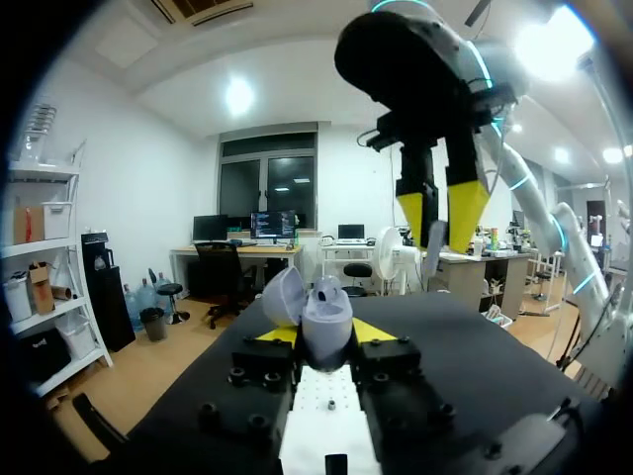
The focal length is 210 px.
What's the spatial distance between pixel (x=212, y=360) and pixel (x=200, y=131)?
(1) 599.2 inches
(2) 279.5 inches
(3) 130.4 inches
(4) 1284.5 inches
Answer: 3
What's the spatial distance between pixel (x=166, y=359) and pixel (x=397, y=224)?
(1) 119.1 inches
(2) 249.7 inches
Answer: 1
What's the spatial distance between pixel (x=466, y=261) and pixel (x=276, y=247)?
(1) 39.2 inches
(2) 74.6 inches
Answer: 2
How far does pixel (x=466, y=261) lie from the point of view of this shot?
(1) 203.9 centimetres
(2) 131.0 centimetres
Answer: 2
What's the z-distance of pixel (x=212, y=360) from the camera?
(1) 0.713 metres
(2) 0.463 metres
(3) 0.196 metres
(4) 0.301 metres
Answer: 4
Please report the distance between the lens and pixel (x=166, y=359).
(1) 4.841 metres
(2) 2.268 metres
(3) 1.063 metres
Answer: 3
